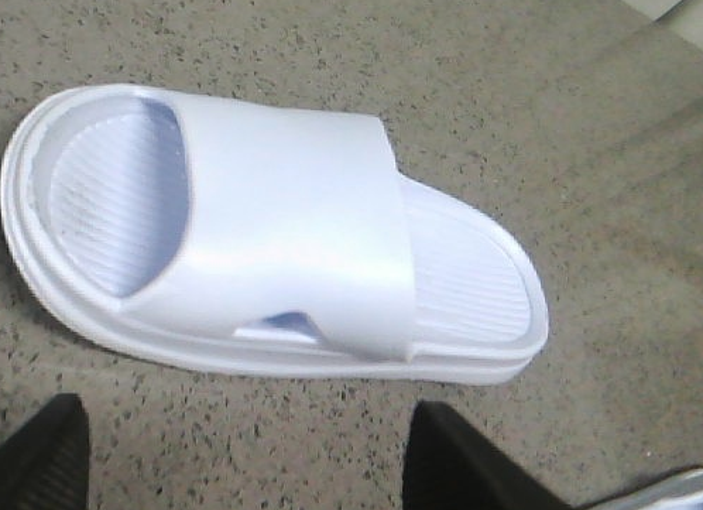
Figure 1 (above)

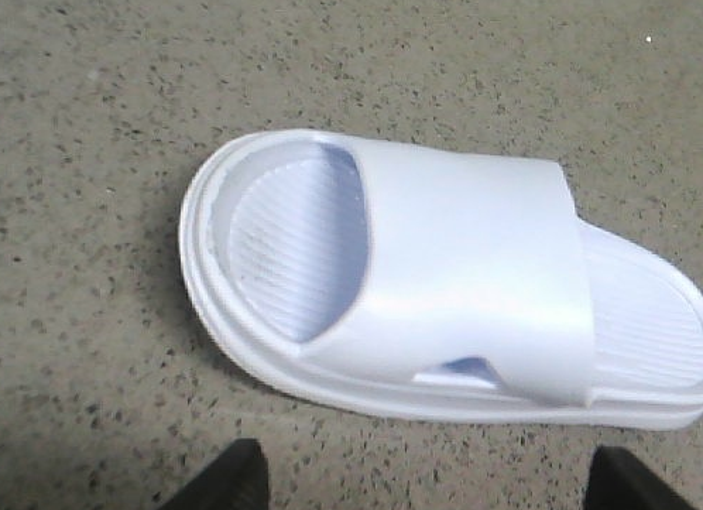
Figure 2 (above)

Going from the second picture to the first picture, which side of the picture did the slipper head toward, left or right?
left
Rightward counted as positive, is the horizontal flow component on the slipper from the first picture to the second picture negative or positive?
positive
